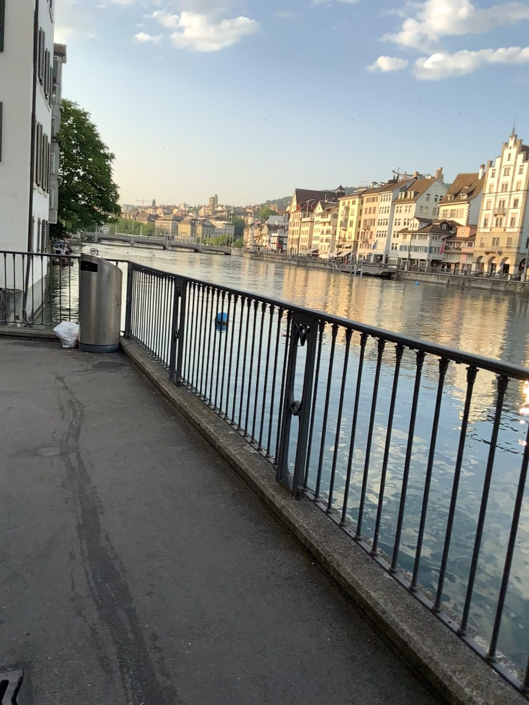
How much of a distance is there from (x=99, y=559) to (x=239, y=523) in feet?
2.47

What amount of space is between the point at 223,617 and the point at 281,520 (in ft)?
2.62

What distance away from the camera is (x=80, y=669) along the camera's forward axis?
6.46ft

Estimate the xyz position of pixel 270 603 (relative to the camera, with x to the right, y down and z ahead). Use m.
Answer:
(0.02, 1.03, 2.39)

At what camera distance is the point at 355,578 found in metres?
2.38

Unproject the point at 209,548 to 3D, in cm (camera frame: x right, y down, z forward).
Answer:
(-27, 94, 279)

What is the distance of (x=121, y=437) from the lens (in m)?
4.18

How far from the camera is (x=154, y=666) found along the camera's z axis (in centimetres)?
200

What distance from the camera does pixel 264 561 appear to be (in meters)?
2.70

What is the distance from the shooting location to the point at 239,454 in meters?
3.64

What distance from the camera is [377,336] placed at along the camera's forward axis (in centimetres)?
240

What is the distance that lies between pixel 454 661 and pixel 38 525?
77.5 inches

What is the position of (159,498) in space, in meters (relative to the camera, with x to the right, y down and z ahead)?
(-0.59, 0.83, 3.28)

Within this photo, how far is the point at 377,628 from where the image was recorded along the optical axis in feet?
7.40

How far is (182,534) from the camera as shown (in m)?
2.90
